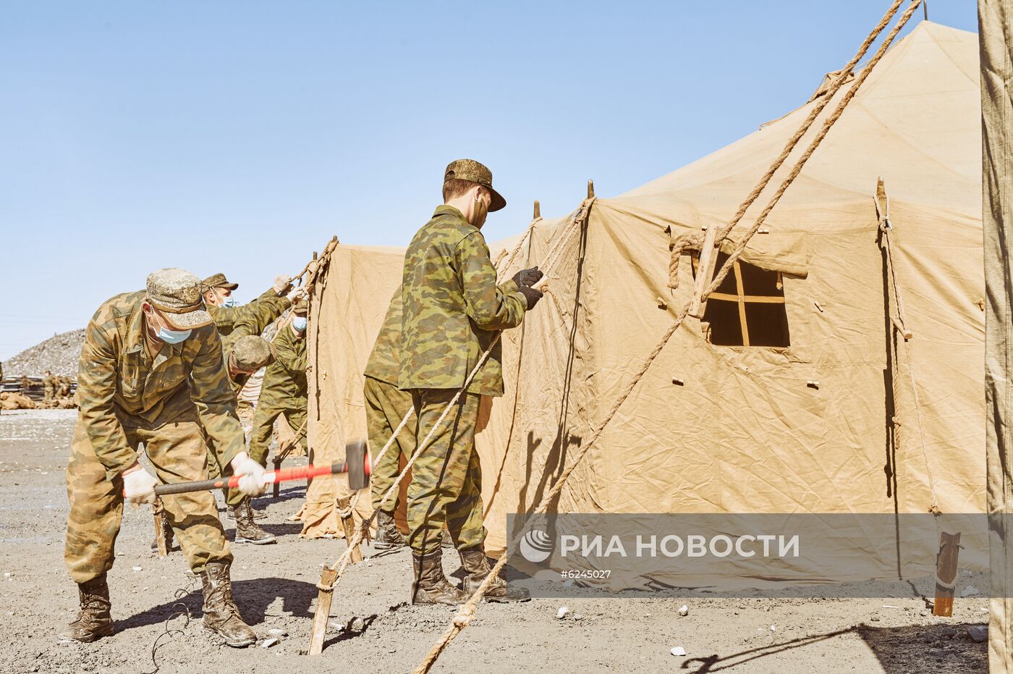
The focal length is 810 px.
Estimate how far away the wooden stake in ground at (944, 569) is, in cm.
362.1
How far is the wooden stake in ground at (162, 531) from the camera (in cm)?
535.5
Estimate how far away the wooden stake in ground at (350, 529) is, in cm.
485.2
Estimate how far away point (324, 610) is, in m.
3.34
